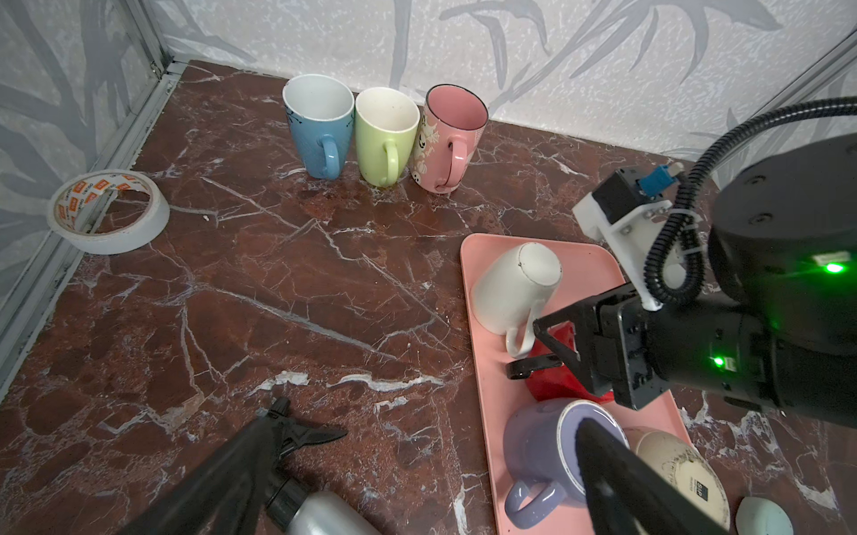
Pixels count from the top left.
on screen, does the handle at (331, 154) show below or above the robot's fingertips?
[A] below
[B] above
[B]
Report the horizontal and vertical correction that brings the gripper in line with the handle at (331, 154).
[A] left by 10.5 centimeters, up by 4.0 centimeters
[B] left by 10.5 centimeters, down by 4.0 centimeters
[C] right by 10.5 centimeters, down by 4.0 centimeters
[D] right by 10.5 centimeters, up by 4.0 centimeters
[A]
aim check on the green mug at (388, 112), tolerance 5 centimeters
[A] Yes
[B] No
[B]
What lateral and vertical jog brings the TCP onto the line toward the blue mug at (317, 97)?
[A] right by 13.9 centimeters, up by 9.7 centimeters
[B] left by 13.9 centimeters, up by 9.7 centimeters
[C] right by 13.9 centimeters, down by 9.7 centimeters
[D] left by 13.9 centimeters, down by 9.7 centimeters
[B]
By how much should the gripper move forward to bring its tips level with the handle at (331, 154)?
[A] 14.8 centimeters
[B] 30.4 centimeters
[B]
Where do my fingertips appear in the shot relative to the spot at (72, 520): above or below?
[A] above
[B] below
[A]
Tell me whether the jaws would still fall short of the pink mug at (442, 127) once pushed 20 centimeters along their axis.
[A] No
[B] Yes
[B]
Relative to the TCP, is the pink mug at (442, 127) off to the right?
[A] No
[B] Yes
[B]
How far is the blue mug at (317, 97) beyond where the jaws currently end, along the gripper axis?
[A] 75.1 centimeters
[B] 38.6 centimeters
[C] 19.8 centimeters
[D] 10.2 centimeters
[B]
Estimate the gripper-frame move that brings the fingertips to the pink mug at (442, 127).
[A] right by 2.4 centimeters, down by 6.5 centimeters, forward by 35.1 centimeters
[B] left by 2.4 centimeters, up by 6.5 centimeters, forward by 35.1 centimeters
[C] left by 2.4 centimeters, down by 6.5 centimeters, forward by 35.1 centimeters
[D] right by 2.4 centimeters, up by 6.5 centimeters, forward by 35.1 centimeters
[D]
